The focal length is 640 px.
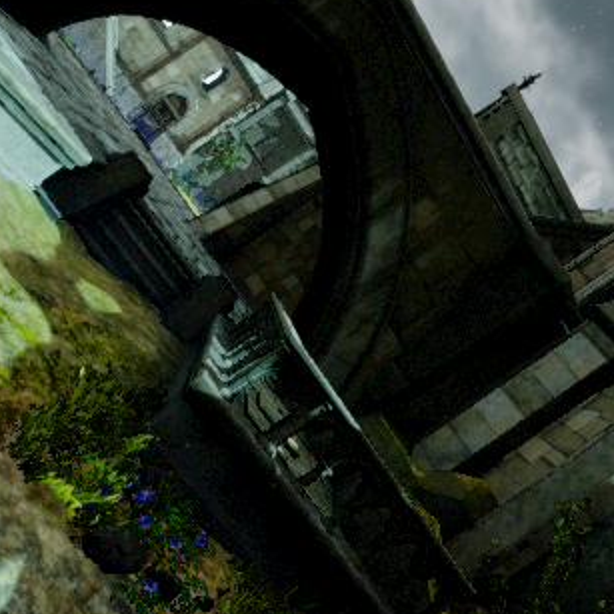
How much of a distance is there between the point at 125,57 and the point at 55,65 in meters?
29.8

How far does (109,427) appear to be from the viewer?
5713 mm

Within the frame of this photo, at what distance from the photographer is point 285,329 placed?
22.0ft

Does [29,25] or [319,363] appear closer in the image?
[319,363]

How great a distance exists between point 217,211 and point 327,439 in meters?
9.59

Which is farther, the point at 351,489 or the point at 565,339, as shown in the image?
the point at 565,339

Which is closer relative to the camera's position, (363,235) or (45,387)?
(45,387)

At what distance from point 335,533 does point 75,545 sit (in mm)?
3212

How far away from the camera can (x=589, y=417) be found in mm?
10443

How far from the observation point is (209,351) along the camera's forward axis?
743 centimetres

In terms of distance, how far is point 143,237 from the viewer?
1044 centimetres

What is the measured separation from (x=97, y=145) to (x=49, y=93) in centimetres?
96

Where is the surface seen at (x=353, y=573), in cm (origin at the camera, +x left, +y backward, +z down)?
(-50, -656, 289)

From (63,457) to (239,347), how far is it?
363 centimetres

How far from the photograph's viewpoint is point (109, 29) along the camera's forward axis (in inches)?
1483

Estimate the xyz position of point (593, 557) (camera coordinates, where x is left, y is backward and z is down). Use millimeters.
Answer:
(-3877, -7999, 3399)

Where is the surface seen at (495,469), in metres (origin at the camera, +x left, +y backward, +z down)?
(-3.34, -10.79, 2.90)

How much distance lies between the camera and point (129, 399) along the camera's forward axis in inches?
250

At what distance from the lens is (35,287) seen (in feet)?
22.5

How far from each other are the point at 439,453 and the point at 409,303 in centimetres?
254

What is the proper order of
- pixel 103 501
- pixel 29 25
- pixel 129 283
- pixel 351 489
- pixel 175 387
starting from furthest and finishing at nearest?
pixel 29 25, pixel 129 283, pixel 351 489, pixel 175 387, pixel 103 501

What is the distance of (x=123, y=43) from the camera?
4028 cm

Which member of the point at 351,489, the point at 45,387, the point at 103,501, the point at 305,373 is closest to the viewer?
the point at 103,501
